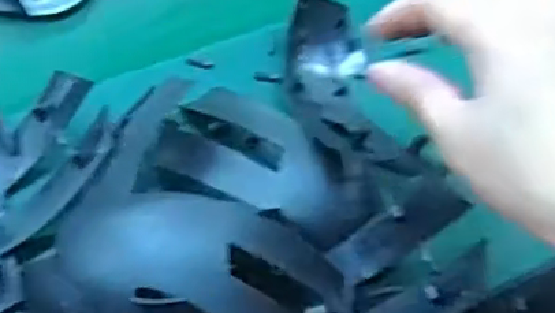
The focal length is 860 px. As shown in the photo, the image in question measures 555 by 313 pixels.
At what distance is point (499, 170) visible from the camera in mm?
286

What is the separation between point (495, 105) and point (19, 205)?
0.683 ft

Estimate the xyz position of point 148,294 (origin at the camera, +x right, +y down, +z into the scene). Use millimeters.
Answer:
(-48, 51, 322)

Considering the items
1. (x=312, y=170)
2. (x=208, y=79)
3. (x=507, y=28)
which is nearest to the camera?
(x=507, y=28)

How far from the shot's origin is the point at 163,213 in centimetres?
33.0

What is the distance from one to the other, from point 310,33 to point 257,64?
31mm

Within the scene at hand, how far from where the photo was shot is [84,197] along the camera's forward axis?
36.1 centimetres

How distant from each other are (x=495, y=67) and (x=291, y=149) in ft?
0.366

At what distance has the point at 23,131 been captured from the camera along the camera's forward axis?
386mm

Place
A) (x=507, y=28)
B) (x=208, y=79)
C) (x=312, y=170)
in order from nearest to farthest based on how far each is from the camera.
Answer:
(x=507, y=28), (x=312, y=170), (x=208, y=79)

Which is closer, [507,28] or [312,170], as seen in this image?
[507,28]

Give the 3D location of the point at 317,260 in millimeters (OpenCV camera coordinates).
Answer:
(16, 43, 365)

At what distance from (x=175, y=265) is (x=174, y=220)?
1.8 cm

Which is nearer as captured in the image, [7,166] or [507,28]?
[507,28]

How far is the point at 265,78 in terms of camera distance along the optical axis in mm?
423

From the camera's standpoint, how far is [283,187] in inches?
14.47

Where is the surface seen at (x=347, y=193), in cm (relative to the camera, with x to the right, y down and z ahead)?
(3.0, 1.6, 38.4)

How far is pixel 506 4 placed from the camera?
1.029 feet

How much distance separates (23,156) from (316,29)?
153mm

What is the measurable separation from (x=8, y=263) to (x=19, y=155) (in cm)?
5.4

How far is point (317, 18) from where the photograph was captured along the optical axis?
42.4 centimetres

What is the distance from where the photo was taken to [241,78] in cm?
42.1
